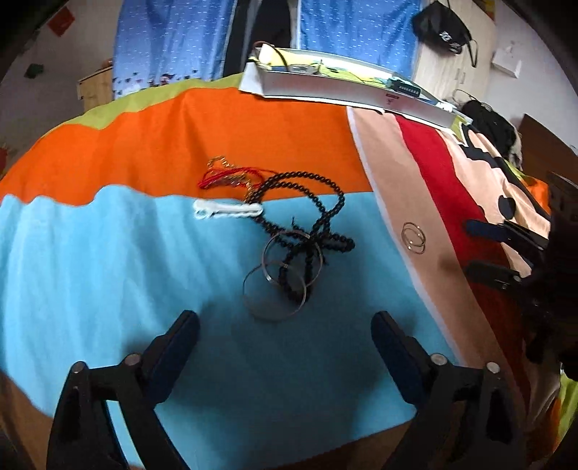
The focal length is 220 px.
How far is it from the spot at (374, 242) over to the white plastic hair clip located at (228, 209) (centimeters)? -> 12.8 centimeters
How far does the spot at (465, 194) sit from the spot at (320, 340) (centimeters)? -> 29.1 centimeters
How far is the spot at (362, 99) to the spot at (203, 113) (centimeters)? -> 21.3 centimeters
Estimate how far from the lens the spot at (378, 235) is. Answer in centimeters. -> 18.6 centimeters
Estimate depth: the white plastic hair clip located at (228, 209). Answer in centimeters. -> 17.9 centimeters
distance from camera to the spot at (362, 99) (centimeters)? -> 24.3 centimeters
Report the depth value at the spot at (203, 113). Answer in centimeters. -> 22.4 centimeters
Give me the depth of the spot at (320, 340). Answer in centimeters. -> 13.7 centimeters
